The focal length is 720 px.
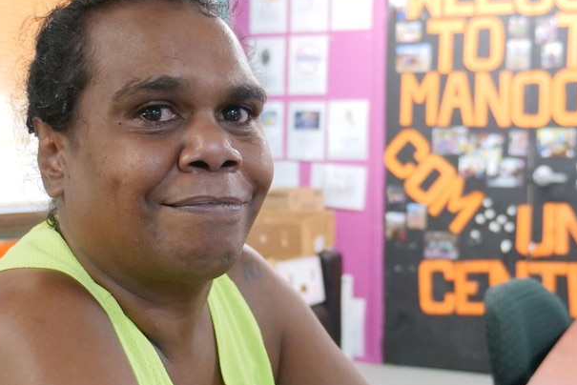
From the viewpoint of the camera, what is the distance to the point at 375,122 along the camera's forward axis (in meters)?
4.46

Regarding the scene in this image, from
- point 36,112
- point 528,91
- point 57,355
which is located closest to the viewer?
point 57,355

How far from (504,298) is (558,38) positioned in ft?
8.12

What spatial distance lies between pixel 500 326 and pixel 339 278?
216 cm

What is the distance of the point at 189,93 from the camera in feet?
2.87

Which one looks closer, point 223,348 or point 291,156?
point 223,348

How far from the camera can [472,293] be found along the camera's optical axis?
4271mm

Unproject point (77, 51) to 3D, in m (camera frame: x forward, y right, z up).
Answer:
(0.90, -0.26, 0.18)

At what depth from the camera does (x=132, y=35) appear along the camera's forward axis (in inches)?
34.5

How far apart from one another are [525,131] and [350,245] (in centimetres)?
126

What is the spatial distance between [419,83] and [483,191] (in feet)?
2.45

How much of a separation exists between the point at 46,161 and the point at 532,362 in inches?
66.3

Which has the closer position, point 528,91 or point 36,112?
point 36,112

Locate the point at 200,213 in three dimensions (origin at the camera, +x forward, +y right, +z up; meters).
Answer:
(0.86, -0.10, -0.03)

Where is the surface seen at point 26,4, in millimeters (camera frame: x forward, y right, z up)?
(3361, -1213, 870)

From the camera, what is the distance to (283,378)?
1195mm

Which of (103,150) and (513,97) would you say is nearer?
(103,150)

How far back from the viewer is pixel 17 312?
769mm

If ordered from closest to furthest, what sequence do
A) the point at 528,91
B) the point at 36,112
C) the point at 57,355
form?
the point at 57,355 < the point at 36,112 < the point at 528,91

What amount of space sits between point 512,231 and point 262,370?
3354mm

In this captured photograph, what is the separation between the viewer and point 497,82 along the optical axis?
165 inches

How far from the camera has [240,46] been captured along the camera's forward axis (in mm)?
994

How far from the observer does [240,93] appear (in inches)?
36.2
